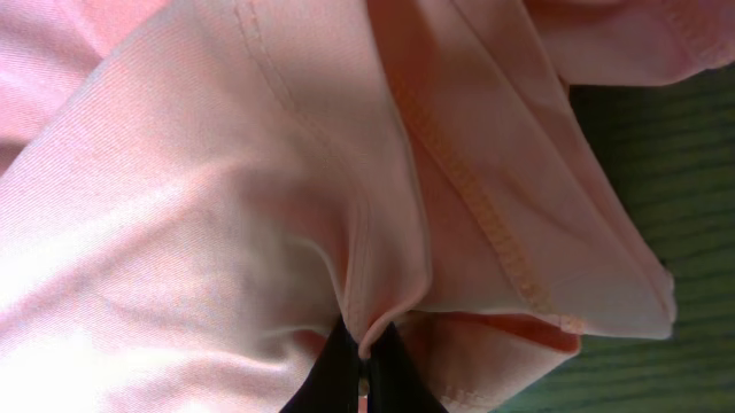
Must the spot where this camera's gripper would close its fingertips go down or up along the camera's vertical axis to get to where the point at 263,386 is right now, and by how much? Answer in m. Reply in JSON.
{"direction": "down", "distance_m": 0.018}

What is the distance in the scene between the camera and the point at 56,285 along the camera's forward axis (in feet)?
0.34

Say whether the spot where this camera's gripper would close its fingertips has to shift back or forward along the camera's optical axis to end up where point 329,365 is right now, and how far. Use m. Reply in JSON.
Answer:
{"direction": "back", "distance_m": 0.029}

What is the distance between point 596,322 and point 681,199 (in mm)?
34

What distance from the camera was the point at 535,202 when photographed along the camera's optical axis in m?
0.08

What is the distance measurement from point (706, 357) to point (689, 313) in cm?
1.3

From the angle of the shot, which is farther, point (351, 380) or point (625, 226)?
point (625, 226)

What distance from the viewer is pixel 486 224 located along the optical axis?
0.09 metres

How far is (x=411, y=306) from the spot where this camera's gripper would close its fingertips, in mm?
16

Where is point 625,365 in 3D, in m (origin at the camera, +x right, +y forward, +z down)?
(0.066, 0.094, 0.041)

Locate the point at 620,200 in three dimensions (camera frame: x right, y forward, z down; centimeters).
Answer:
(5.8, 8.4, -0.1)

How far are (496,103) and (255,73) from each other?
53 millimetres

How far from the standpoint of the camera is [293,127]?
3.36 inches

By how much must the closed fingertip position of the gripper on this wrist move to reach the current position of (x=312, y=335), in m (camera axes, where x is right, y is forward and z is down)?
(-0.013, 0.004, 0.000)

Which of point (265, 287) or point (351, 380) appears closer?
point (351, 380)

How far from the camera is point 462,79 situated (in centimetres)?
8.0

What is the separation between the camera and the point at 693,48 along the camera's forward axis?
7.2 cm

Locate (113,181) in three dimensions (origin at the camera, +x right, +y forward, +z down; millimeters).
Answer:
(-63, 93, -6)

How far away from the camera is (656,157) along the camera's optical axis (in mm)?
80

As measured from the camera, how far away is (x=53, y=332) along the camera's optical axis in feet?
0.36

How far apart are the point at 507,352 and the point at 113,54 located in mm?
118

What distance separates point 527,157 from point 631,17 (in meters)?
0.03

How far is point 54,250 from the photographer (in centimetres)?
10.1

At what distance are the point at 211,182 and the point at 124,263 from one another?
0.04 metres
